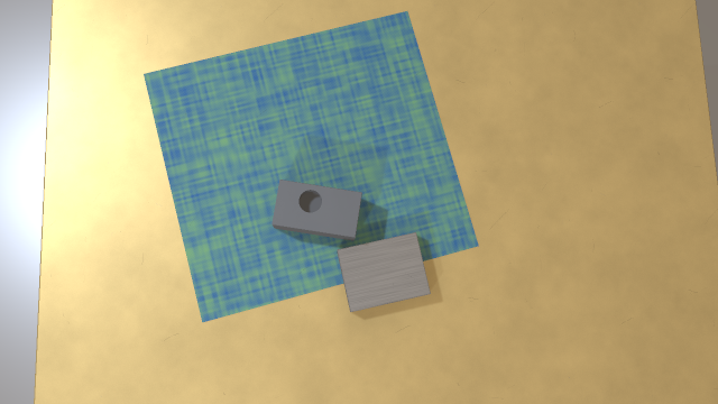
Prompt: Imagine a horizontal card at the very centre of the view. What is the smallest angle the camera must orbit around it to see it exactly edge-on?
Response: 81 deg

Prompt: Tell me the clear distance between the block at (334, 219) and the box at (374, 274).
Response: 0.6 cm

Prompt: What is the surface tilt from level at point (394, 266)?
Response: 0 deg

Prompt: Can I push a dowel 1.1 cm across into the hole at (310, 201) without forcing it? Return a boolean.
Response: true

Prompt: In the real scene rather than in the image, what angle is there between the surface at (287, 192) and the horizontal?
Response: 0 deg

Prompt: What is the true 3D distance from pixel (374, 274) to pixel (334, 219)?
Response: 6.7 cm

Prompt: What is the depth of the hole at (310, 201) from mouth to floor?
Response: 1.2 cm

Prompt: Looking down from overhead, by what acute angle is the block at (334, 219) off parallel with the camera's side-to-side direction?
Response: 9 deg

